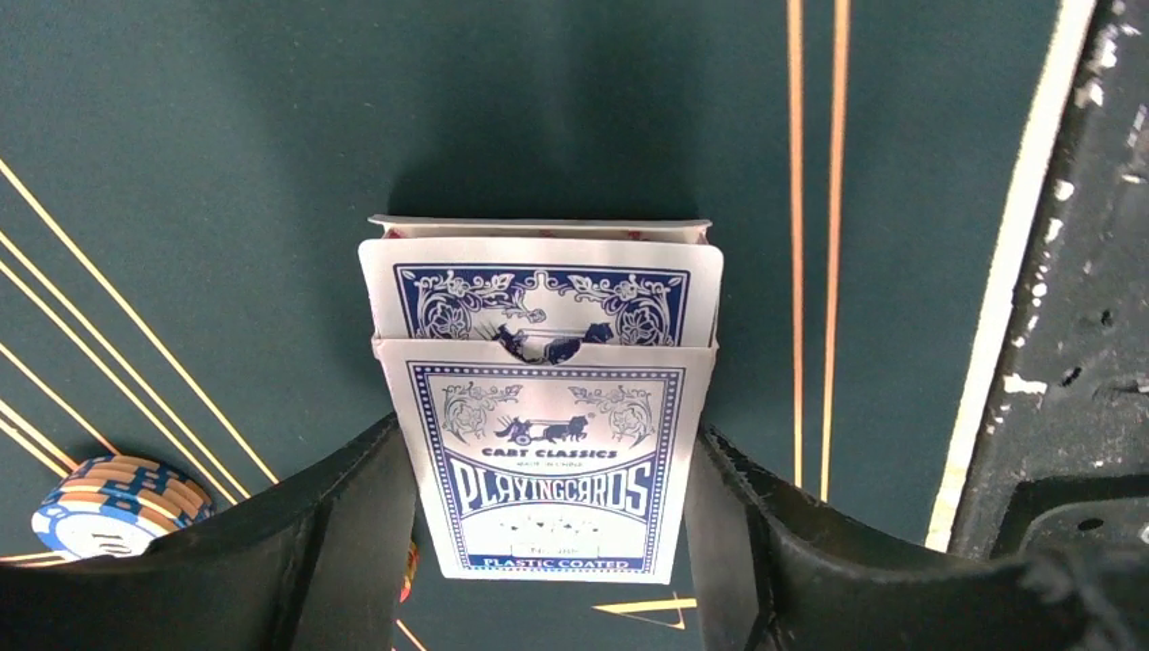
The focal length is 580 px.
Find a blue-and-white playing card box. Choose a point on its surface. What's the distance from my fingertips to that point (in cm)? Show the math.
Where the fingertips would meet: pixel (552, 426), depth ≈ 14.8 cm
Blue-and-white playing card box: pixel (552, 444), depth ≈ 12.3 cm
Forward = object depth − fingertip depth = 12.3 − 14.8 = -2.5 cm
Right of the fingertips ≈ 0.1 cm
Down from the fingertips ≈ 0.0 cm
Straight-line distance = √(forward² + right² + down²) = √((-2.5)² + 0.1² + 0.0²) = 2.5 cm
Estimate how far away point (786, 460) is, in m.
0.161
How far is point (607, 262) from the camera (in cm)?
10.3
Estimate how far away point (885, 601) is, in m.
0.043
